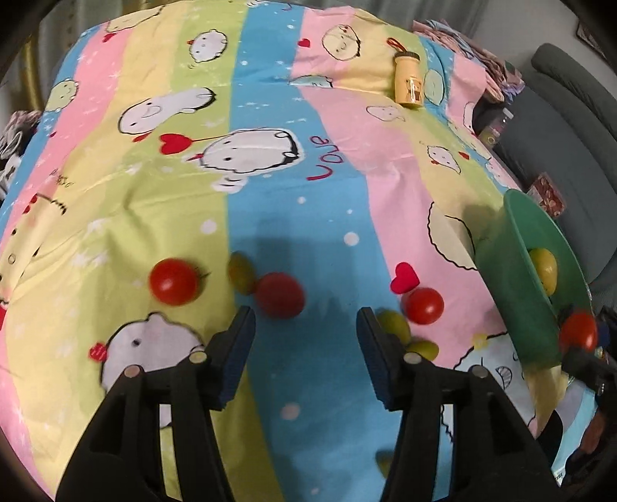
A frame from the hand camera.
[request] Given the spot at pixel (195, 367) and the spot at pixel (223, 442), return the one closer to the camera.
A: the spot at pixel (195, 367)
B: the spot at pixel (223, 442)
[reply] A
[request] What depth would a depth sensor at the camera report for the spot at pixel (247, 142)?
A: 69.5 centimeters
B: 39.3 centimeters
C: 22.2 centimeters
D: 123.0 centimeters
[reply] C
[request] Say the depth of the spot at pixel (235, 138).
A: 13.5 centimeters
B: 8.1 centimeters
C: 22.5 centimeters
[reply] C
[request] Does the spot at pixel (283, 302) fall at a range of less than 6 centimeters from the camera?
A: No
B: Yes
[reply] A
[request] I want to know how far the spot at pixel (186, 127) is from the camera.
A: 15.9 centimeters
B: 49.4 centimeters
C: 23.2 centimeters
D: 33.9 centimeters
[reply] C
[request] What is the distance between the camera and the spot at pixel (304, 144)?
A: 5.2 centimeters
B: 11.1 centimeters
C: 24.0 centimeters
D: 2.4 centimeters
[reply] C
